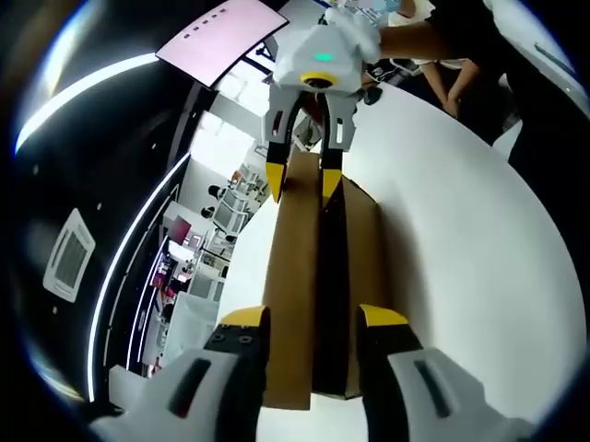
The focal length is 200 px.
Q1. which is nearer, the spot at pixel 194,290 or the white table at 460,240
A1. white table at 460,240

